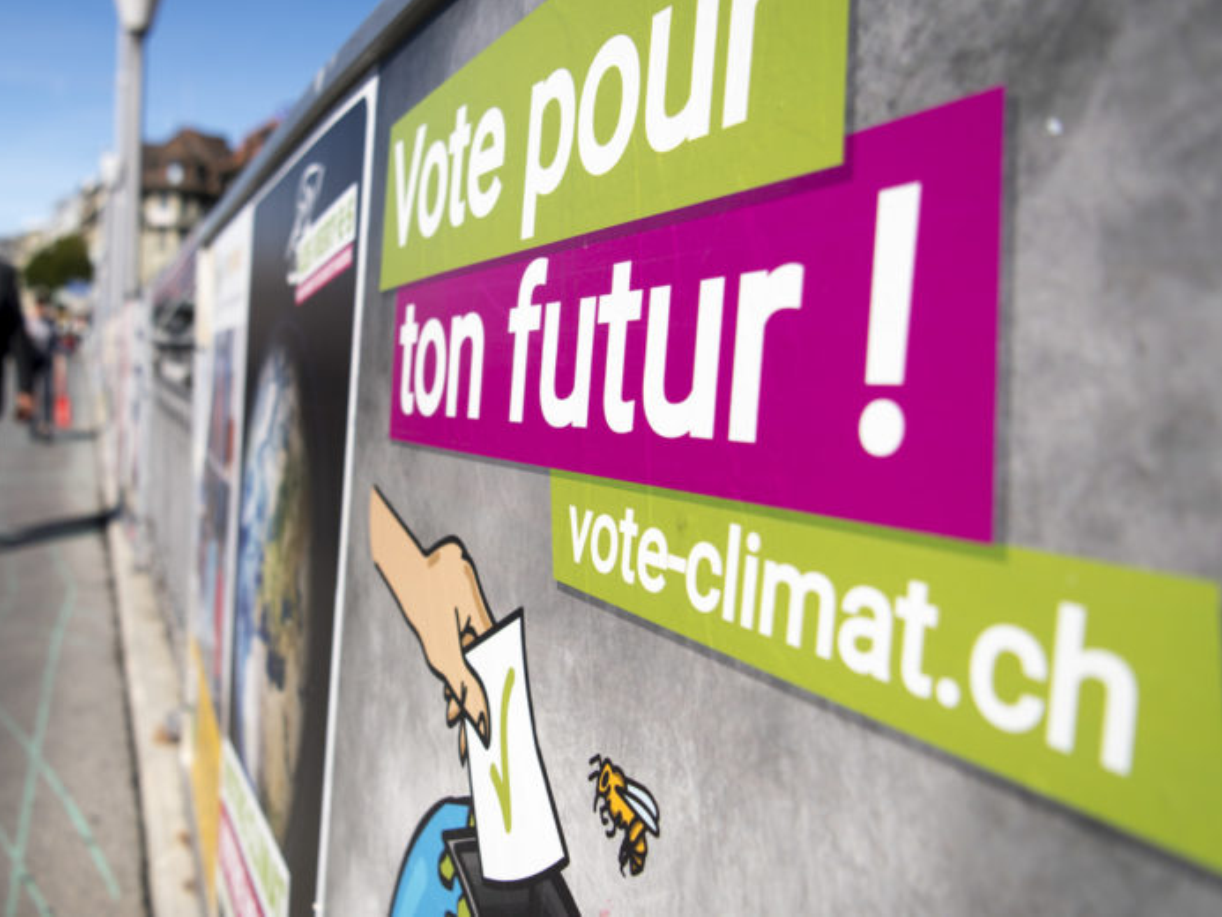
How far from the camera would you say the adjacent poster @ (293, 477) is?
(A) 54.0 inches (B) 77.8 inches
(B) 77.8 inches
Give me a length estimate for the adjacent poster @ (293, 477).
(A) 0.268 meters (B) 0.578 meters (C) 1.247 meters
(C) 1.247 meters
